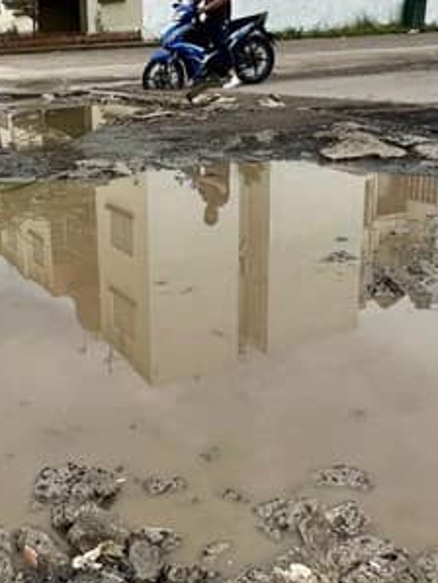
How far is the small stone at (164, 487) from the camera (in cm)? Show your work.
Endpoints: (141, 486), (187, 485)
Actual size ≈ 11.9 cm
Size in the image = √((187 − 141)² + (486 − 485)²) = 46 px
Focal length ≈ 790 px
Depth = focal length × actual size / size in the image = 790 × 11.9 / 46 = 204.4 cm
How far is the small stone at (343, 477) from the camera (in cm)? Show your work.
Endpoints: (314, 474), (371, 480)
Actual size ≈ 15.1 cm
Size in the image = √((371 − 314)² + (480 − 474)²) = 57 px
Depth = focal length × actual size / size in the image = 790 × 15.1 / 57 = 209.3 cm
